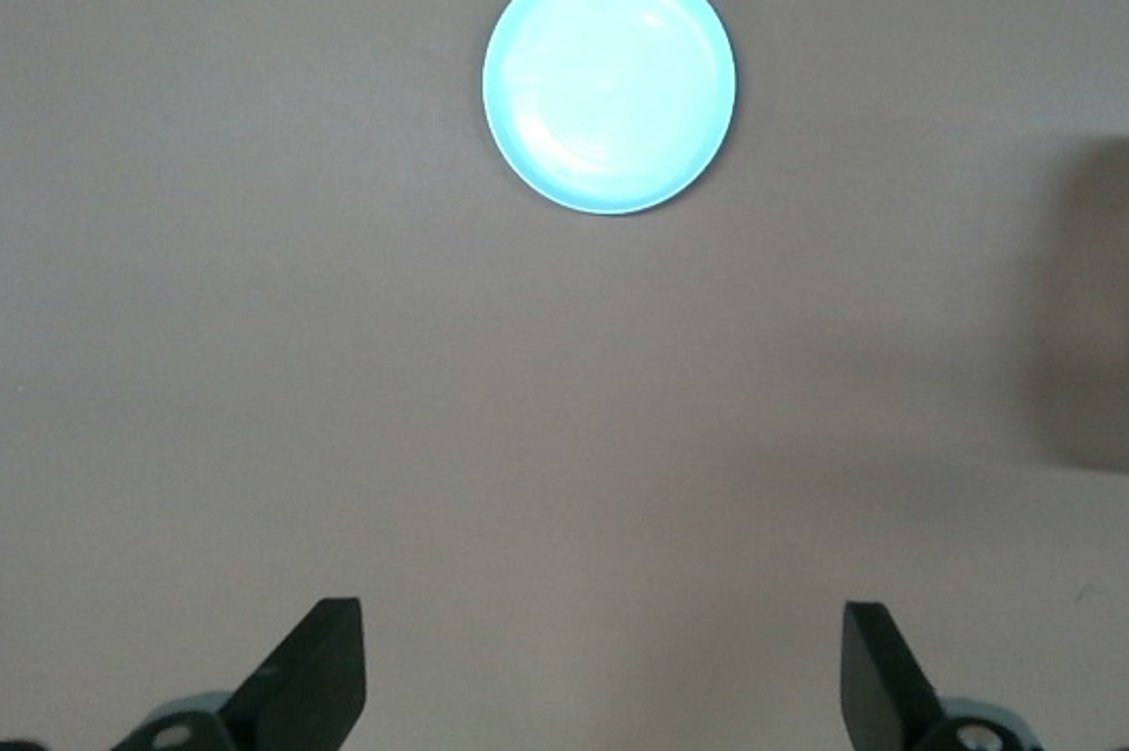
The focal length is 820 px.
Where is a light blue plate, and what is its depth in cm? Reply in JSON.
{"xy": [611, 59], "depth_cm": 60.0}
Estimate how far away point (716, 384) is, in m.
0.638
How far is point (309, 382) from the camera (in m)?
0.649
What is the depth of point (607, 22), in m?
0.596
